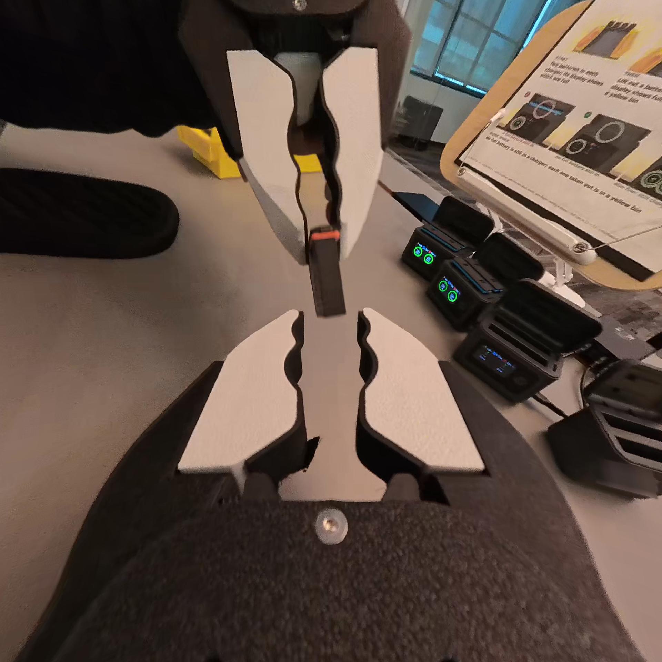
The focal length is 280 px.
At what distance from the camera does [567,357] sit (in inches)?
13.56

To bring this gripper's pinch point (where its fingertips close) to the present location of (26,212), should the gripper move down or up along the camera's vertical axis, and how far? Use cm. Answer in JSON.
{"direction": "up", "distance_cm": 9.5}

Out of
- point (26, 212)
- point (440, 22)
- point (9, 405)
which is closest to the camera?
point (9, 405)

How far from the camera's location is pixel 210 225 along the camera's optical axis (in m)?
0.34

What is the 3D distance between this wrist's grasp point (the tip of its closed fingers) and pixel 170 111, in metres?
0.21

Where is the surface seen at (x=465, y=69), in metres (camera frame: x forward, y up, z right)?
(4.088, 3.854, 1.977)

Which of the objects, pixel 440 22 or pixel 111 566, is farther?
pixel 440 22

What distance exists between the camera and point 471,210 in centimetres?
35.3

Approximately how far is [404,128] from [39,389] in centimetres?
508.7

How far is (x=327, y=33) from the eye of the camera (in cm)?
12.3

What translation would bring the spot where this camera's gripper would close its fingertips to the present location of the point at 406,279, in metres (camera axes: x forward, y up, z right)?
(0.227, 0.061, 0.100)

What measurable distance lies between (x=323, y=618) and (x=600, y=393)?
0.962 feet

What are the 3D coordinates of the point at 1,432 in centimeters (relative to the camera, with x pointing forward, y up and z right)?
(15.4, -5.6, -18.3)

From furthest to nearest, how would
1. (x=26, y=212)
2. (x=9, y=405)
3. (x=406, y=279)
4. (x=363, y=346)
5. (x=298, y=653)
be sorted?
(x=406, y=279), (x=26, y=212), (x=9, y=405), (x=363, y=346), (x=298, y=653)

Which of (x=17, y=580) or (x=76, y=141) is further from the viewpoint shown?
(x=76, y=141)

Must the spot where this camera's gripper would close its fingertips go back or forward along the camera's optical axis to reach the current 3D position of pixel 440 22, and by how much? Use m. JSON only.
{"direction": "forward", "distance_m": 3.396}

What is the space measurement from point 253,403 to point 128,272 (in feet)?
0.83

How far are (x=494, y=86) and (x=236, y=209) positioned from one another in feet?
1.35

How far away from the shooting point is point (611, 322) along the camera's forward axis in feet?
1.25

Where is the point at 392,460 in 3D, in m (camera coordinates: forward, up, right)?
(0.067, -0.031, 0.015)

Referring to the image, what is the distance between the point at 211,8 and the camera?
11.4cm

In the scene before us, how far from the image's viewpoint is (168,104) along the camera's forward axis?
0.687 feet

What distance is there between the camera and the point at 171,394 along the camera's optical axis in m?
0.19

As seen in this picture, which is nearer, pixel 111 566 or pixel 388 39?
pixel 111 566

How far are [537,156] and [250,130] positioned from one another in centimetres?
39.5

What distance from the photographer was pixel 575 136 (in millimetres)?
329

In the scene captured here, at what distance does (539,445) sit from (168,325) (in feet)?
1.10
